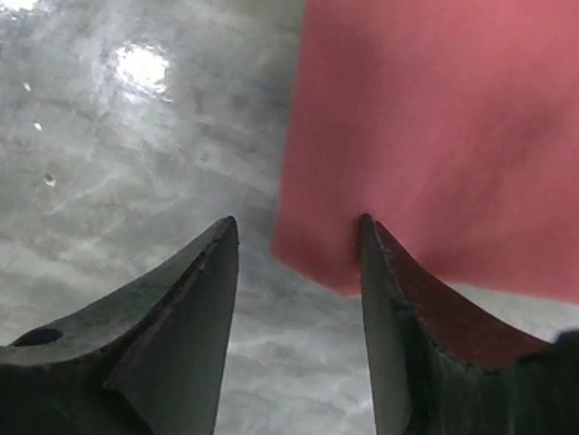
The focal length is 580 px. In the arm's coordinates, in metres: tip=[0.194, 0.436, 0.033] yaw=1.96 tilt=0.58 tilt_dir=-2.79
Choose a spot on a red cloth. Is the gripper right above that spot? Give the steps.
Red cloth: pixel (535, 81)
Spot straight below the gripper: (297, 213)
Offset right in the image ≈ 0.065 m
Offset up in the image ≈ 0.036 m
Image right, in the arm's axes = (cos(yaw), sin(yaw)) = (cos(1.96), sin(1.96)) = (-0.379, 0.925)
Image up, in the arm's axes = (-sin(yaw), cos(yaw)) = (-0.925, -0.379)
Move = offset right · image right + offset up · image up = 0.065 · (-0.379, 0.925) + 0.036 · (-0.925, -0.379) = (-0.058, 0.046) m
New position = tip + move = (0.194, 0.436) + (-0.058, 0.046) = (0.136, 0.482) m
Length of the move = √((-0.058)² + 0.046²) = 0.074 m
Lined up (within 0.02 m)? 0.074 ≥ 0.02, so no
